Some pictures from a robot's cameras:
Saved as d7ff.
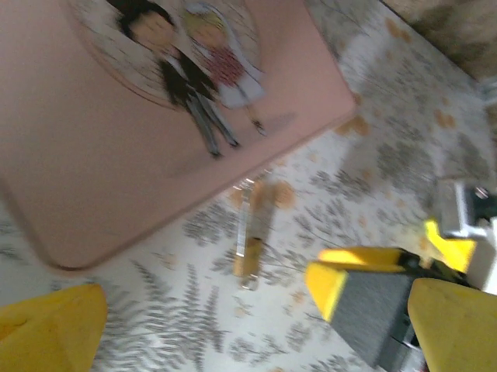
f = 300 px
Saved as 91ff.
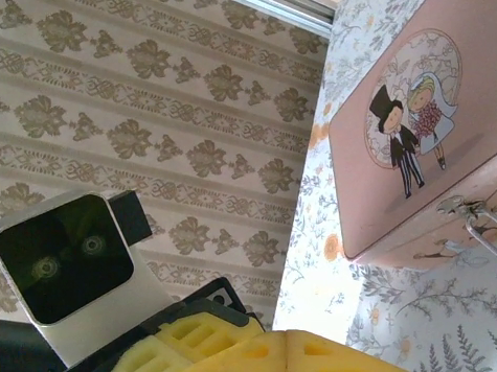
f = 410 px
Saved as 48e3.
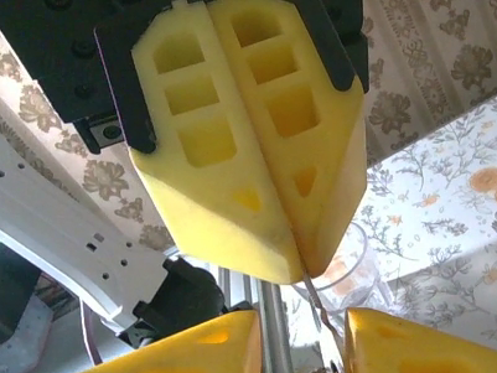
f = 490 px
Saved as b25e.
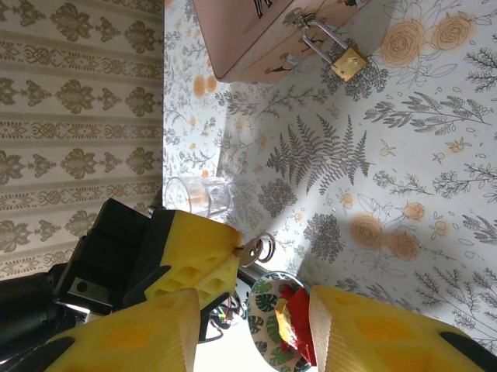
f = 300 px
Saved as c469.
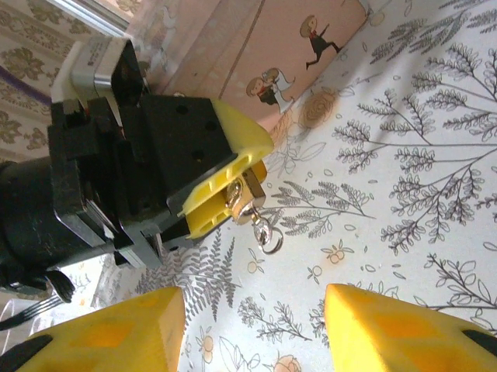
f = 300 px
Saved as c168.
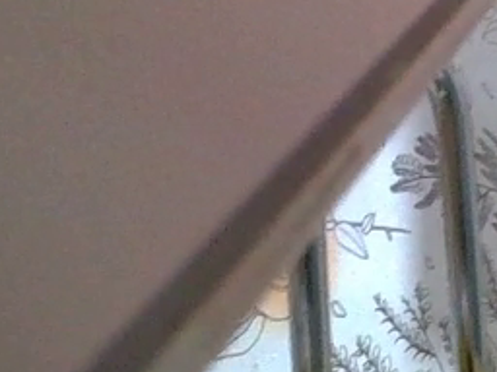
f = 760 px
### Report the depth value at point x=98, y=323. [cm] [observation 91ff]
Point x=98, y=323 sits about 17.2 centimetres away.

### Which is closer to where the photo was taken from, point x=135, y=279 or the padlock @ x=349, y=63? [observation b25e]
Point x=135, y=279 sits closer.

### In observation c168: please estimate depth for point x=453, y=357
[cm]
The camera is 18.6 centimetres from point x=453, y=357.

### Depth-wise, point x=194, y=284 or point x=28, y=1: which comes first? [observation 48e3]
It looks like point x=28, y=1 is nearer.

